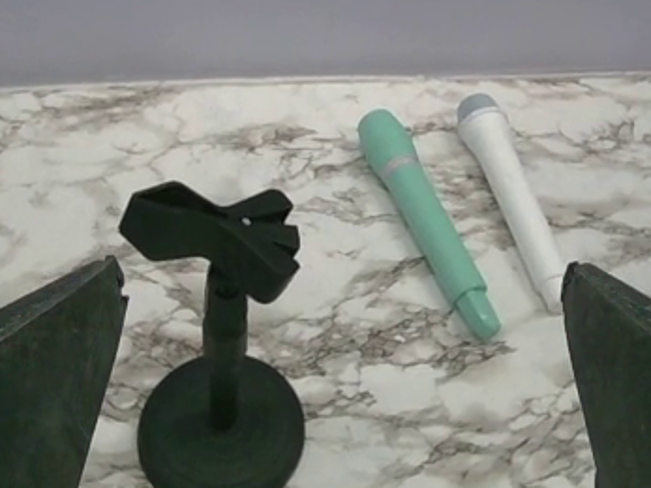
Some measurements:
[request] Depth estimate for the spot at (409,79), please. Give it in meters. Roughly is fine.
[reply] Roughly 0.77 m.
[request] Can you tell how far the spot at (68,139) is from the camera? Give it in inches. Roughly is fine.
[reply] About 26 in from the camera.
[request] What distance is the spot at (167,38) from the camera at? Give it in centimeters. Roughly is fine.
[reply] Its depth is about 69 cm.
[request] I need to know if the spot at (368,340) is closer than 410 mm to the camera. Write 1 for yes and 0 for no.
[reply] 0
